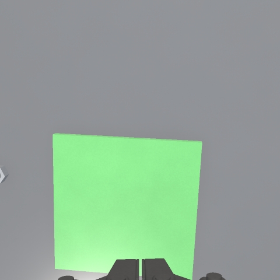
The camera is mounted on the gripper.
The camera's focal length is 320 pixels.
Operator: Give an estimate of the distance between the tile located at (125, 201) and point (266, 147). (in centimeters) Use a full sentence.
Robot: The real-world distance between the tile located at (125, 201) and point (266, 147) is approximately 8.3 cm.
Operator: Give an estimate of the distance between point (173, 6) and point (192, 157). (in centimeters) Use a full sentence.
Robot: The real-world distance between point (173, 6) and point (192, 157) is approximately 7.9 cm.
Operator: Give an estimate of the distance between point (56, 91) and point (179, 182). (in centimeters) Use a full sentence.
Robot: The real-world distance between point (56, 91) and point (179, 182) is approximately 8.4 cm.
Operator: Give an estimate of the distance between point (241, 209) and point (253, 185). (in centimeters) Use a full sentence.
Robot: The real-world distance between point (241, 209) and point (253, 185) is approximately 1.5 cm.
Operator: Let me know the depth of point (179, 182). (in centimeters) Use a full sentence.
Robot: Point (179, 182) is at a depth of 17.8 cm.
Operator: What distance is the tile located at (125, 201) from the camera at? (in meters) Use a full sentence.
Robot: The z-distance from the camera to the tile located at (125, 201) is 0.183 m.
